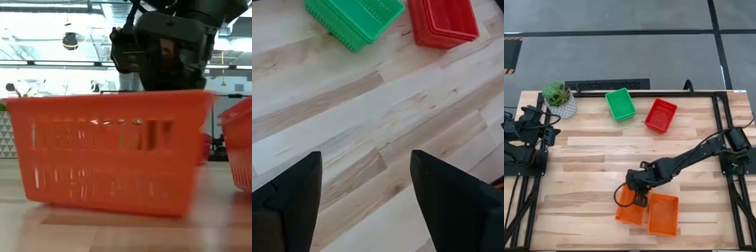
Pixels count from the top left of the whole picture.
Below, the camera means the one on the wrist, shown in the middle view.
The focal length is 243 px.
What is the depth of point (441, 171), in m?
0.081
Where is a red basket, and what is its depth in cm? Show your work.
Pixel: (443, 12)
Edge pixels: (411, 20), (472, 7)
Size in the image = sqrt((472 - 411)^2 + (20 - 7)^2) = 62 px
True size: about 12.7 cm
Distance = focal length * true size / size in the image = 243 * 12.7 / 62 = 49.8 cm
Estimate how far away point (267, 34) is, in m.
0.406
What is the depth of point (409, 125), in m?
0.448
